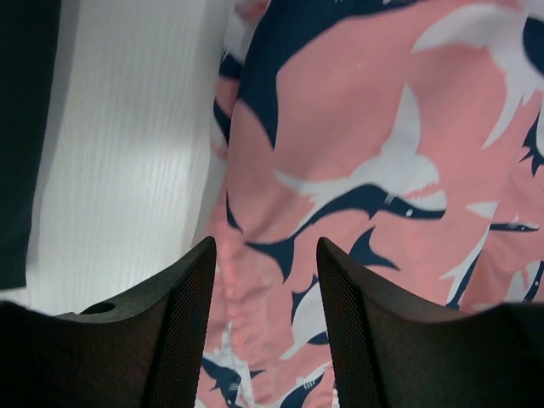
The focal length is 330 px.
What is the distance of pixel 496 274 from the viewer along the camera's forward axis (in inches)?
12.88

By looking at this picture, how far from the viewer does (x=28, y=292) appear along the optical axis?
212 millimetres

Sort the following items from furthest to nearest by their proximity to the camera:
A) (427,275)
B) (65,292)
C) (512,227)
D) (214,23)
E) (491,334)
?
(512,227) > (427,275) > (65,292) > (214,23) > (491,334)

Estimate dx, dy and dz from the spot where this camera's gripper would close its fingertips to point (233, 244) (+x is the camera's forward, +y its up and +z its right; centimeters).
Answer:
(4.3, -0.4, -1.9)

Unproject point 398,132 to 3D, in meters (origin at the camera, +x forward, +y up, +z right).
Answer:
(0.184, 0.041, 0.070)

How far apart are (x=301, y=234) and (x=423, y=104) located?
0.331 feet

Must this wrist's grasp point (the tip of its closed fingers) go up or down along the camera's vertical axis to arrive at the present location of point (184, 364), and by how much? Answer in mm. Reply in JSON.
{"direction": "down", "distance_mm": 25}

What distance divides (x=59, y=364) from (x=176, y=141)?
0.159 meters

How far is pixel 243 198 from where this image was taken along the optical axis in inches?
7.03

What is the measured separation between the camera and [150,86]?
171 mm

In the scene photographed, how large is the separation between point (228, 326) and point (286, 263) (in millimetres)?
61

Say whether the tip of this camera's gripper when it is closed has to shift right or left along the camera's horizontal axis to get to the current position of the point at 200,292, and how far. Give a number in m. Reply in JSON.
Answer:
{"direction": "left", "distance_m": 0.020}

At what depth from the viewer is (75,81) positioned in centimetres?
16.0

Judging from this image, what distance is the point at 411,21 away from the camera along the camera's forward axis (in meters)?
0.165

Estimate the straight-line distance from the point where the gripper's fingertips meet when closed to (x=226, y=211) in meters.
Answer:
0.044

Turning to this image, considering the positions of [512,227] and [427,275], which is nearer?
[427,275]

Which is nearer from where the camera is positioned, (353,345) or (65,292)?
(353,345)

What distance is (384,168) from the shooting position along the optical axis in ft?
0.636

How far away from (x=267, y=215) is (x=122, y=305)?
0.114 meters

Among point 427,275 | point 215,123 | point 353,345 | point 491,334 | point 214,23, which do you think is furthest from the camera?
point 427,275

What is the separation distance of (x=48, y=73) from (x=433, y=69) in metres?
0.192

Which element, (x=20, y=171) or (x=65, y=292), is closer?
(x=20, y=171)

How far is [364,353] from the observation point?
7.8 centimetres

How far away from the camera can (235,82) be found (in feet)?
0.557

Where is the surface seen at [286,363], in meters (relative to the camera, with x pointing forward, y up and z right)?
(0.264, -0.126, 0.012)

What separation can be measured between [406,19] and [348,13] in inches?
1.33

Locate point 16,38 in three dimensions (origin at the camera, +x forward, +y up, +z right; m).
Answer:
(0.138, 0.070, -0.107)
